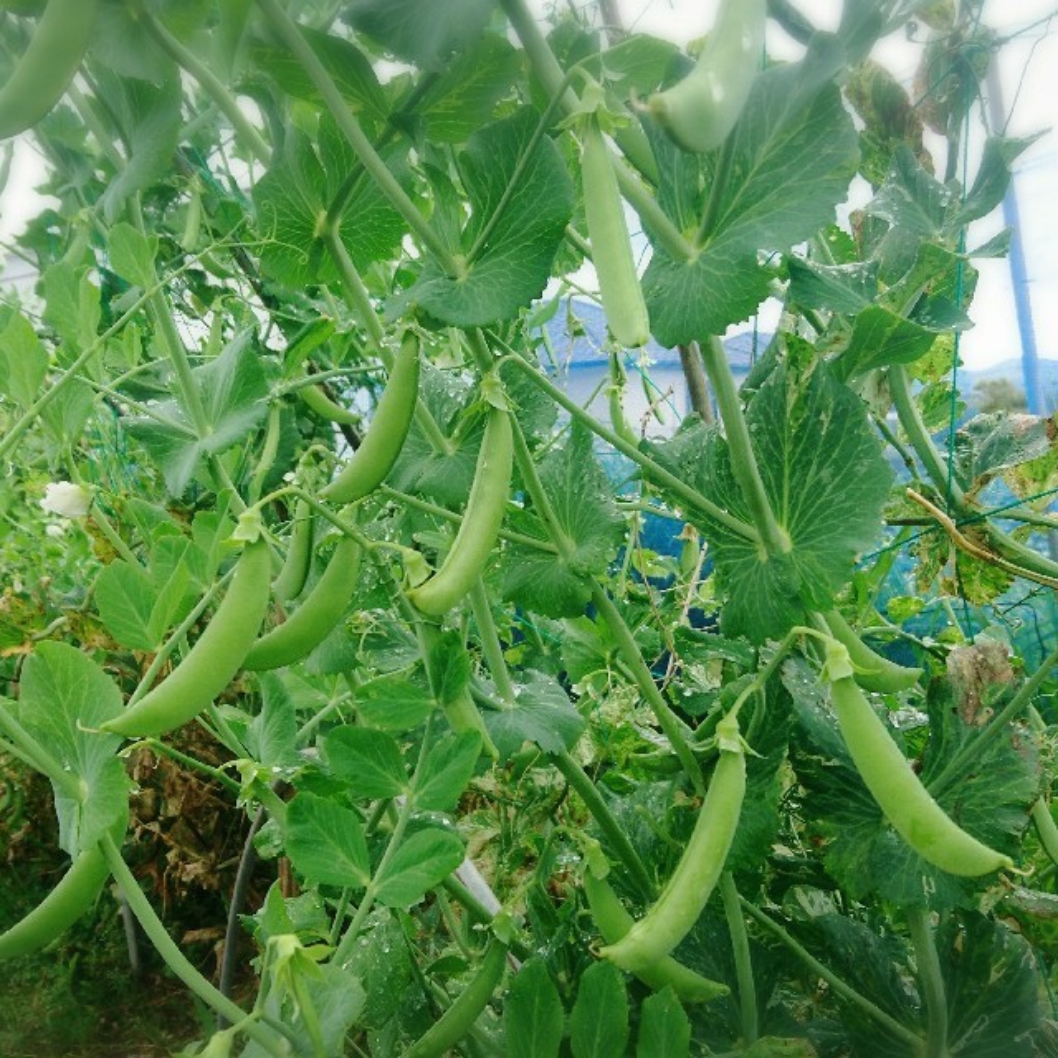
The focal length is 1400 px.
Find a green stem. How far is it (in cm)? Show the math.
Location: (635, 453)
Edge pixels: (503, 357), (757, 543)
Size in the image = √((757 - 503)² + (543 - 357)²) = 315 px
Actual size ≈ 9.9 cm
Depth = focal length × actual size / size in the image = 1400 × 9.9 / 315 = 44.0 cm
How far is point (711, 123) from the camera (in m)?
0.326
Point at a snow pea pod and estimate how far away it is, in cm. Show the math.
Location: (207, 653)
Edge pixels: (144, 736), (270, 556)
Size in the image = √((270 - 144)² + (736 - 556)²) = 220 px
Actual size ≈ 5.8 cm
Depth = focal length × actual size / size in the image = 1400 × 5.8 / 220 = 36.9 cm
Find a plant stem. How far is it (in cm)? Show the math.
Location: (743, 448)
Edge pixels: (708, 338), (776, 554)
Size in the image = √((776 - 708)² + (554 - 338)²) = 226 px
Actual size ≈ 6.9 cm
Depth = focal length × actual size / size in the image = 1400 × 6.9 / 226 = 42.7 cm
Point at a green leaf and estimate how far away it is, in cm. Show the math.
Location: (752, 197)
Edge pixels: (660, 339), (838, 55)
Size in the image = √((838 - 660)² + (339 - 55)²) = 335 px
Actual size ≈ 9.8 cm
Depth = focal length × actual size / size in the image = 1400 × 9.8 / 335 = 41.0 cm
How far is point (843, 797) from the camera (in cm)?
48.3
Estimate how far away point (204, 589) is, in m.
0.495
